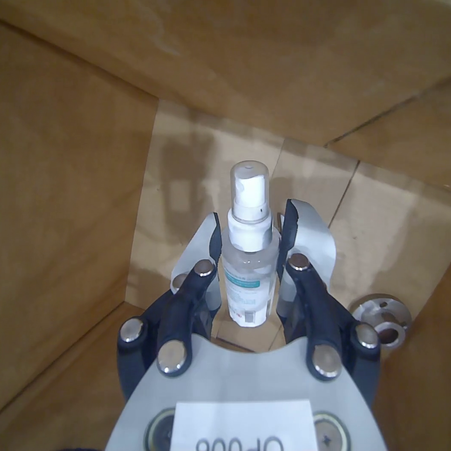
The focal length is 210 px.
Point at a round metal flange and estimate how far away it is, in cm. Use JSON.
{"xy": [383, 312], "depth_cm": 18.5}
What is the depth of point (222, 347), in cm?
21.7
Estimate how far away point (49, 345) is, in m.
0.137
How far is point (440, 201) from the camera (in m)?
0.161
